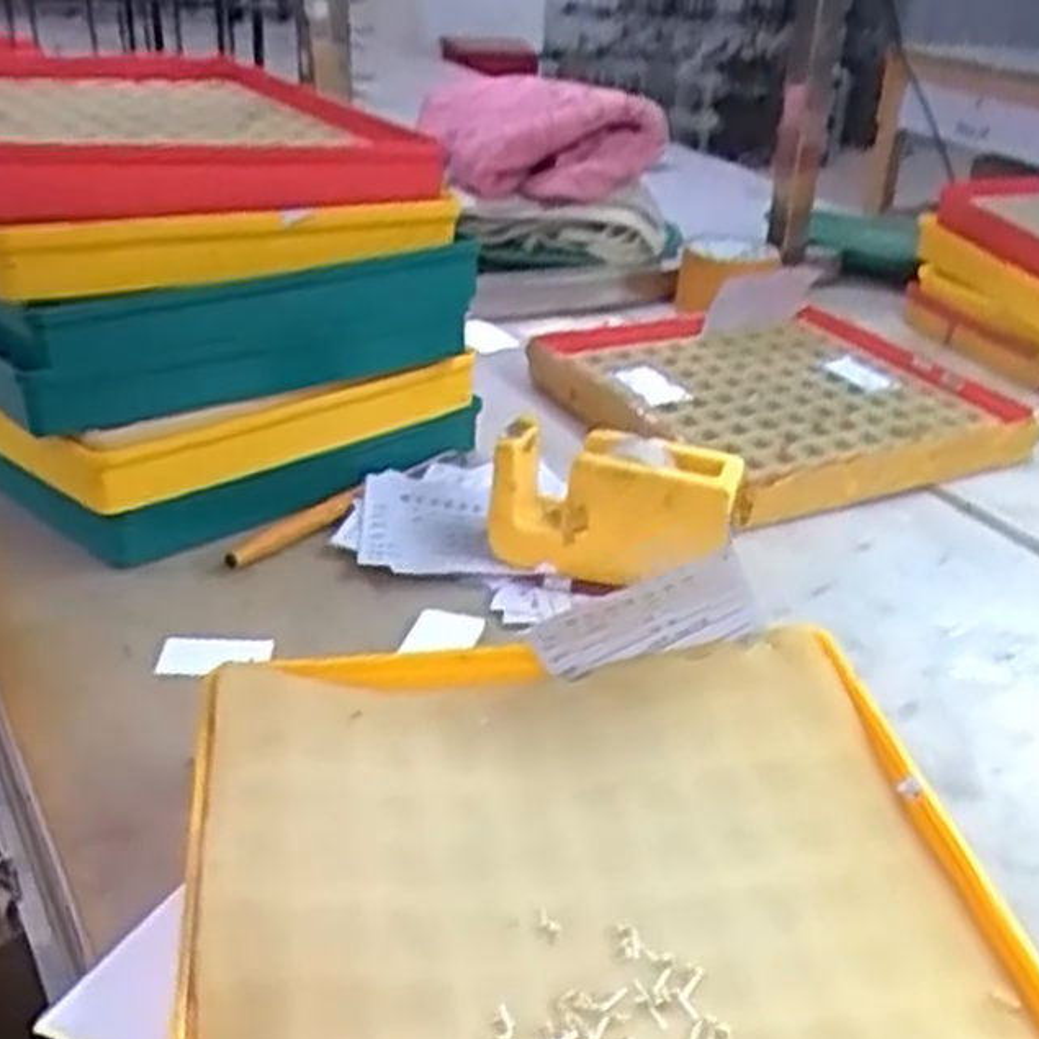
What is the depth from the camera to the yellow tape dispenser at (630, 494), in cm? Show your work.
Edges: (491, 486), (729, 530)
Physical size across the line of sight ≈ 13.4 cm
Size in pixels = √((729 - 491)² + (530 - 486)²) = 242 px
Focal length ≈ 1200 px
Distance from the camera = focal length × physical size / size in pixels = 1200 × 13.4 / 242 = 66.4 cm
